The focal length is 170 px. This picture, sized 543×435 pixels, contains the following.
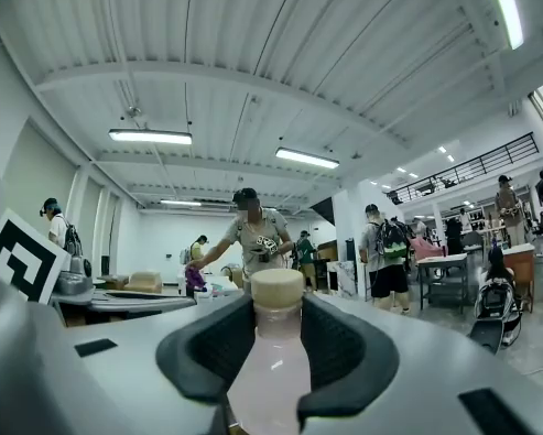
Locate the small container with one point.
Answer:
(271, 372)

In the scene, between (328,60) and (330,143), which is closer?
(328,60)

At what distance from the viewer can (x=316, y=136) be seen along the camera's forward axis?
239.8 cm

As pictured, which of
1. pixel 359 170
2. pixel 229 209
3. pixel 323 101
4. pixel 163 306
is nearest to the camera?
pixel 163 306

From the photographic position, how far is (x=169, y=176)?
11.576ft

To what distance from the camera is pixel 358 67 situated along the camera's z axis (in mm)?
1215

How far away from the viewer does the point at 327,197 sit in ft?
15.241

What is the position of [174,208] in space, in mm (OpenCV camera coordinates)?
(-3219, -272, 5127)

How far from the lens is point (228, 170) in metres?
3.107

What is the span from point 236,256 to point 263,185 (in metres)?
2.600

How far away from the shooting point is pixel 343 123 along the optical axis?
82.47 inches

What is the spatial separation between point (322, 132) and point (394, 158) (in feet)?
5.308

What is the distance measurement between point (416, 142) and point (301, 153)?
2.134 metres

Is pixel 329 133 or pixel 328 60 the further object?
pixel 329 133

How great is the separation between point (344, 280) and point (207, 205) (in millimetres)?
4343

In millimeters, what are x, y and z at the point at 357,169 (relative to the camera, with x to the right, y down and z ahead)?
(1943, -1095, 3396)

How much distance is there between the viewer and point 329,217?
5.150m

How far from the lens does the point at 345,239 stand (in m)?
4.005

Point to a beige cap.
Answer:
(275, 287)
